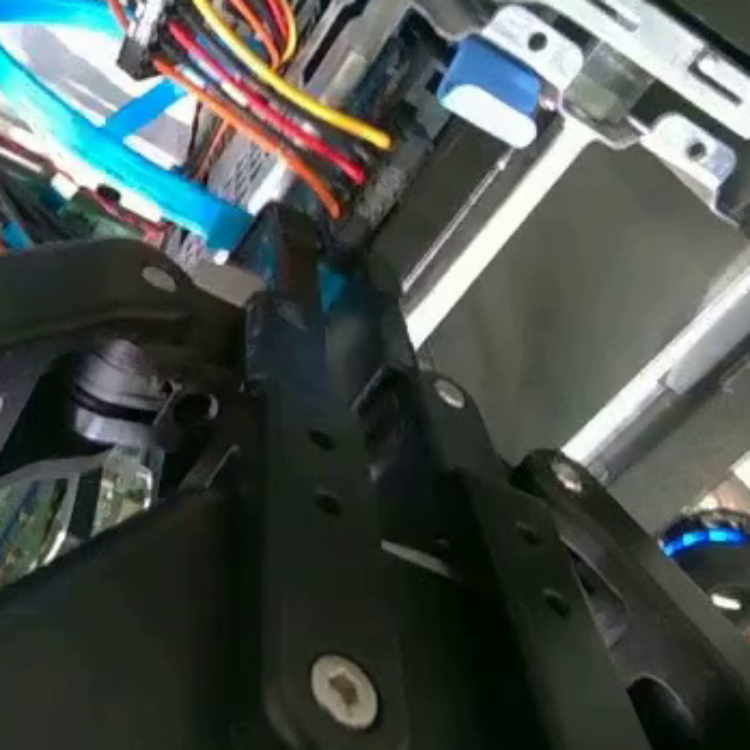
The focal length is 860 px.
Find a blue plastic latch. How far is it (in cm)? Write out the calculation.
Pixel: (488, 87)
Edge pixels: (451, 67), (533, 115)
Span in pixels = sqrt((533 - 451)^2 + (115 - 67)^2) = 95 px
Physical span ≈ 1.6 cm
Depth = focal length * physical span / span in pixels = 860 * 1.6 / 95 = 14.5 cm
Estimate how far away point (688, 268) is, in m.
0.173
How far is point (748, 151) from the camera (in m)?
0.144
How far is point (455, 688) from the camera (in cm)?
7.8
